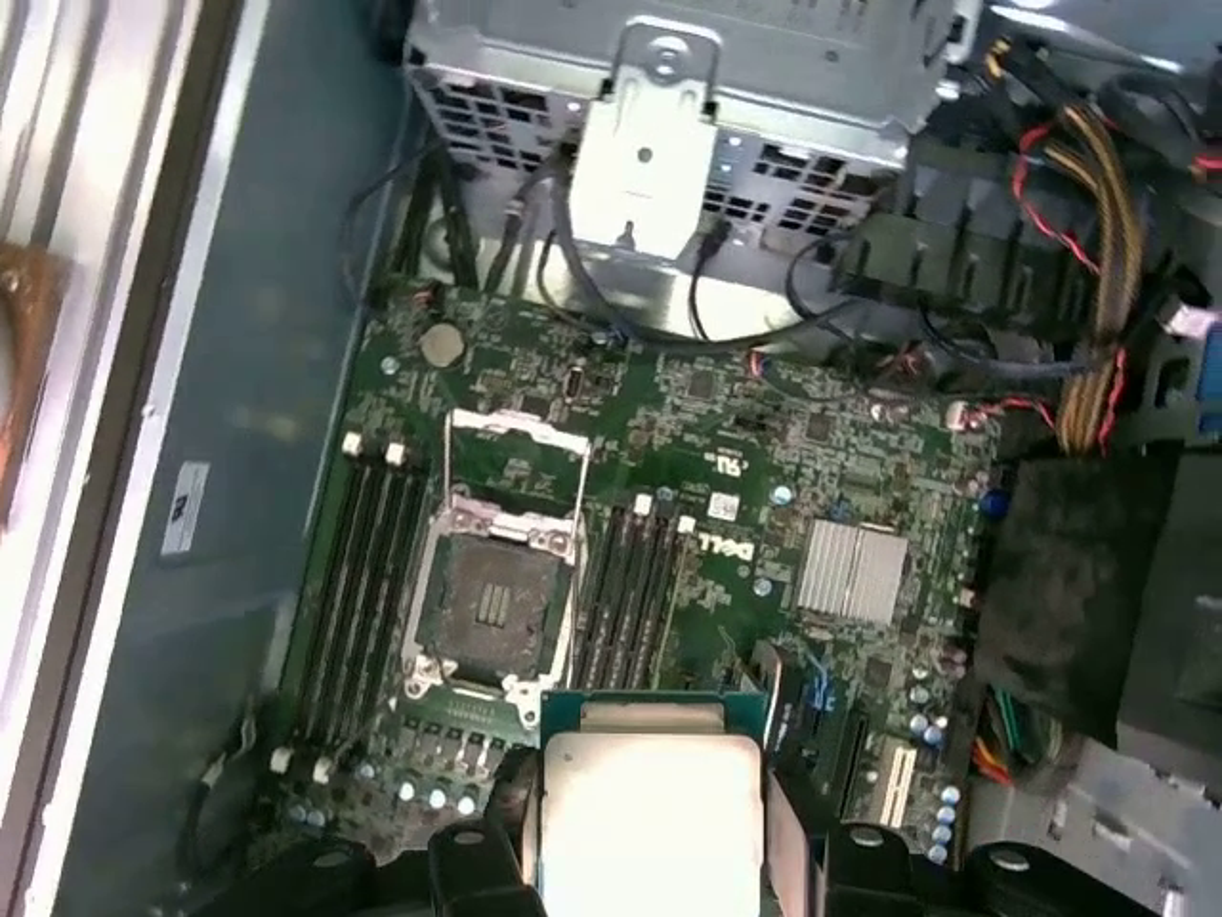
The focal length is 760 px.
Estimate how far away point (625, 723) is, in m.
0.15
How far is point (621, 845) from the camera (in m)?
0.15
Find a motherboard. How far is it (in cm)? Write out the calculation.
Position in the image: (569, 507)
Edges: (311, 552), (965, 683)
Span in the image = √((965 − 311)² + (683 − 552)²) = 667 px
Physical span ≈ 31.3 cm
Depth = focal length × physical span / span in the image = 760 × 31.3 / 667 = 35.7 cm
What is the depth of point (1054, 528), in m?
0.29
